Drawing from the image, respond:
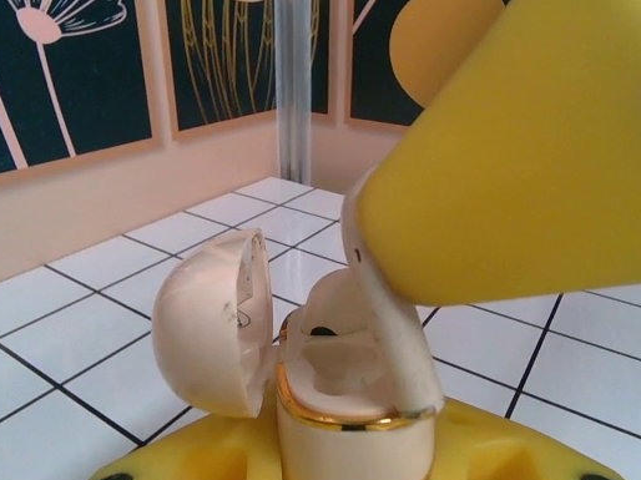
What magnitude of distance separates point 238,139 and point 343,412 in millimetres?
746

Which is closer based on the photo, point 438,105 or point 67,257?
point 438,105

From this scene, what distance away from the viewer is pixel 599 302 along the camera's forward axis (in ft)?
1.651

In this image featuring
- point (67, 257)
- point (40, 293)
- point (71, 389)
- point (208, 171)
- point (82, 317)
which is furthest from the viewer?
point (208, 171)

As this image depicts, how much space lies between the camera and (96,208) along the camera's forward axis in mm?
600

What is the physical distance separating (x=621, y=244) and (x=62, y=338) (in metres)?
0.480

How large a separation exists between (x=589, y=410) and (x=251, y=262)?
37.9 cm

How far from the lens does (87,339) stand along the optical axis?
1.445 feet

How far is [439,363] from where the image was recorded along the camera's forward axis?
41.4cm

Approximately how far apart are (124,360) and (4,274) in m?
0.215

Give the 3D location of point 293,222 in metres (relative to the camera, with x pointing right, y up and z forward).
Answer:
(-0.036, 0.024, 0.680)

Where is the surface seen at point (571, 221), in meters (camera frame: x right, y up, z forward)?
(0.022, 0.002, 0.043)

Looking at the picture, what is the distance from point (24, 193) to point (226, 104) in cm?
30.9

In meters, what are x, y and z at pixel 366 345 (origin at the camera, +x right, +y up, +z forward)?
(0.007, -0.016, 0.074)

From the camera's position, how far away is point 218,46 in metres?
0.694

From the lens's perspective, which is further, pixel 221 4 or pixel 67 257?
pixel 221 4

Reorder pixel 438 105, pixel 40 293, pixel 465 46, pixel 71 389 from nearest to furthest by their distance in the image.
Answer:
pixel 438 105, pixel 71 389, pixel 40 293, pixel 465 46

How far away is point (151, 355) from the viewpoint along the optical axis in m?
0.421

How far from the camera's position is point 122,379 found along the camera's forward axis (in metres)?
0.394

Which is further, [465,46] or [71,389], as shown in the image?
[465,46]

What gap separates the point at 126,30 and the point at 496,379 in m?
0.542

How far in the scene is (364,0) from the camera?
0.722m

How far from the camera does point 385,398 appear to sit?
63mm
